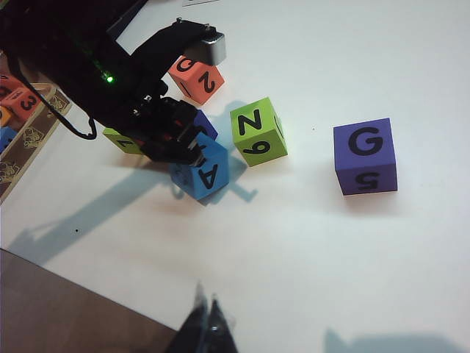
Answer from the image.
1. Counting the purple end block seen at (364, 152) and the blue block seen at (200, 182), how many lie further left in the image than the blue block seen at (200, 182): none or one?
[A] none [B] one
A
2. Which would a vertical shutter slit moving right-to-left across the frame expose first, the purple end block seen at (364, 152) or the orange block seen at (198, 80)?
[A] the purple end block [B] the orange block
A
